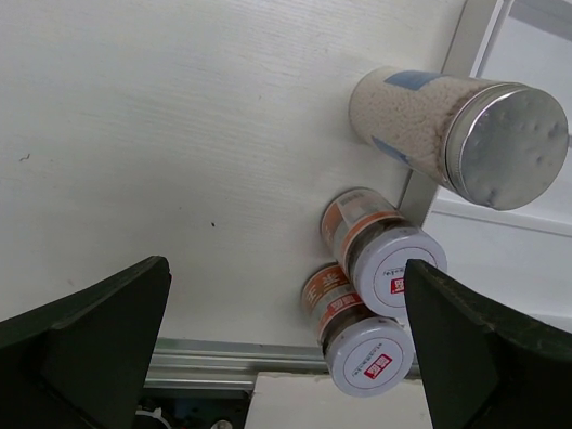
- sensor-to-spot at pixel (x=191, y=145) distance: 30.8 cm
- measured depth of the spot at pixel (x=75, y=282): 33.0 cm
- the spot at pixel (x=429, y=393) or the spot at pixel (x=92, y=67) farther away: The spot at pixel (x=92, y=67)
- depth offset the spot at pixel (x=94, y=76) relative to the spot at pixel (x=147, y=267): 14.5 cm
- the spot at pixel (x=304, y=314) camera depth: 38.1 cm
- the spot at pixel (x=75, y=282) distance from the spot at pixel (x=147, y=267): 23.1 cm
